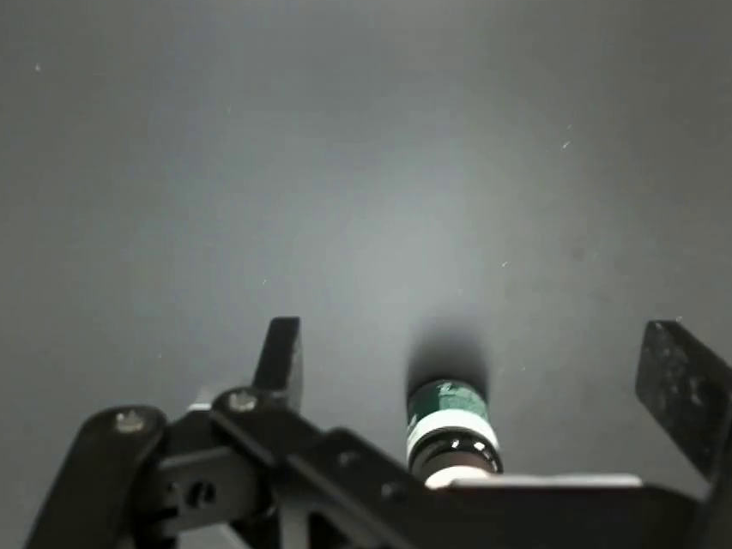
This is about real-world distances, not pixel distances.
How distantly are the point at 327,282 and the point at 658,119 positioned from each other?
0.260 meters

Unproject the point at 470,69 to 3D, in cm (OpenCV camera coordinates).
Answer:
(7.1, -14.0, 42.8)

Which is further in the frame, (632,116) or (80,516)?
(632,116)

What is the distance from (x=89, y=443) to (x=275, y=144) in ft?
1.215

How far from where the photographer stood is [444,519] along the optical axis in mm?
78

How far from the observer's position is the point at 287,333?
14.5 cm

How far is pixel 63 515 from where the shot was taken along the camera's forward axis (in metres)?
0.086

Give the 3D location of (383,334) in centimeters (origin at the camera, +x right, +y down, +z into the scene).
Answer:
(1.3, 4.7, 49.3)

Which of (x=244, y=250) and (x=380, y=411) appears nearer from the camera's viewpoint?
(x=244, y=250)

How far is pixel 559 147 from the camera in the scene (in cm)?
44.2

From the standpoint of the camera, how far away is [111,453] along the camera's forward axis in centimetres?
9.8

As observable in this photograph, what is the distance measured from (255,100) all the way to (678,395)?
0.366m

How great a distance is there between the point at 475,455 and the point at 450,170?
0.196 meters

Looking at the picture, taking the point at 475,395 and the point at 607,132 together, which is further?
the point at 475,395

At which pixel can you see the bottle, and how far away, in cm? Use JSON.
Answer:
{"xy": [453, 419], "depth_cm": 43.8}

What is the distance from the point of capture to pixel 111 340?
0.507 m

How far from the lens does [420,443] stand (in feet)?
1.426

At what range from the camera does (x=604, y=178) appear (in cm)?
44.7
